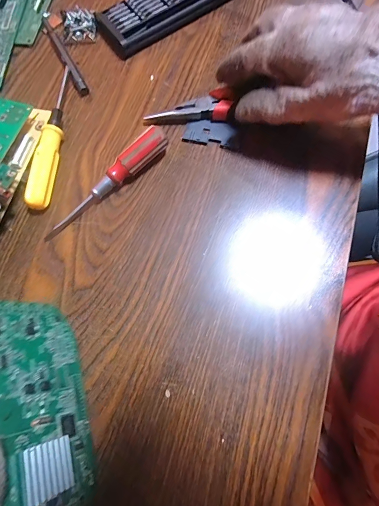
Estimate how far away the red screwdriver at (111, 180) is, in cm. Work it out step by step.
Edge pixels: (44, 239), (165, 133)
Real span across the view ~ 14.3 cm
Span in the image = sqrt((165 - 44)**2 + (239 - 133)**2) = 161 px
Focal length ~ 300 px
Depth = focal length * real span / span in the image = 300 * 14.3 / 161 = 26.6 cm
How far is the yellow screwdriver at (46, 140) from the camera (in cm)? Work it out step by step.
Edge pixels: (66, 65), (34, 210)
Real span across the view ~ 14.3 cm
Span in the image = sqrt((66 - 34)**2 + (210 - 65)**2) = 148 px
Depth = focal length * real span / span in the image = 300 * 14.3 / 148 = 29.0 cm
